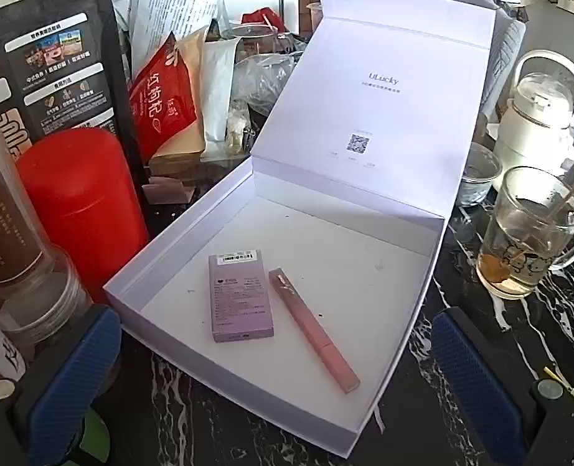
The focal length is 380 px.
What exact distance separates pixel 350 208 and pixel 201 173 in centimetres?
17.9

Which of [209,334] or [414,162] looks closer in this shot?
[209,334]

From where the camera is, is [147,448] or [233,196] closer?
[147,448]

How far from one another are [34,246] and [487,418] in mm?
245

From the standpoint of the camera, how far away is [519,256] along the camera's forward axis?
11.59 inches

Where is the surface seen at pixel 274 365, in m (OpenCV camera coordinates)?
(-0.010, 0.108, 0.297)

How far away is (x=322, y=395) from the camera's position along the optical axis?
0.911 ft

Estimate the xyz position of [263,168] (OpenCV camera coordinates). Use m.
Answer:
(-0.027, -0.072, 0.421)

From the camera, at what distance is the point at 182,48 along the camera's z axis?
42.8cm

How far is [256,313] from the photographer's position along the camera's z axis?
1.041 feet

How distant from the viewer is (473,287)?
35.4cm

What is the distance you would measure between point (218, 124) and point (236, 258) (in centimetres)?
17.3

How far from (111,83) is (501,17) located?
67.8 centimetres

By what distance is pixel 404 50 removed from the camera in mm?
402

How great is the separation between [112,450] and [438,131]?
416 mm

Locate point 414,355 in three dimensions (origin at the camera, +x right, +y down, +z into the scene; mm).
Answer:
(109, 106, 304)

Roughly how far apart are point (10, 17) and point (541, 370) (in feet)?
1.889

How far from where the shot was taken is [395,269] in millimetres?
371

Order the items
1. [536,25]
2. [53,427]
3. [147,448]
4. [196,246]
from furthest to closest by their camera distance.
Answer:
[536,25]
[196,246]
[147,448]
[53,427]

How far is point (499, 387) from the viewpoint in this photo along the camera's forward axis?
2.88 inches

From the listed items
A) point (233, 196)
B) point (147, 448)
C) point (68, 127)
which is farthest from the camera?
point (233, 196)

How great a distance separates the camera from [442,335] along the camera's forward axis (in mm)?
106

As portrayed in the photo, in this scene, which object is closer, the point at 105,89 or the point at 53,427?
the point at 53,427
